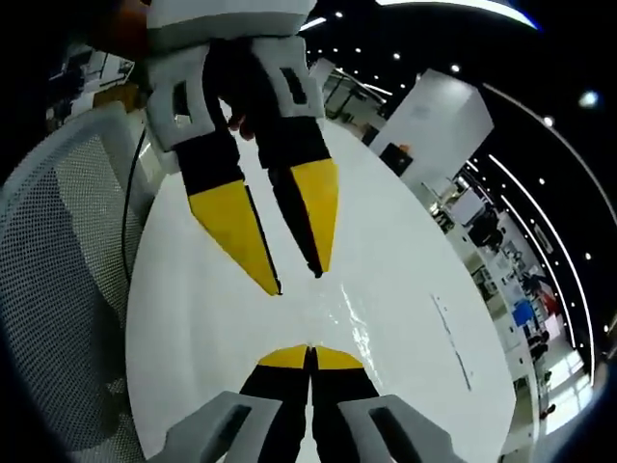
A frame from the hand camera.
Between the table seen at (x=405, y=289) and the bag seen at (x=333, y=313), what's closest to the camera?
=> The bag.
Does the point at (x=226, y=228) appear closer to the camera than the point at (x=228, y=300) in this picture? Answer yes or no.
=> Yes.
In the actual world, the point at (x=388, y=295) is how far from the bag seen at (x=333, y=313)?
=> Around 145 millimeters.
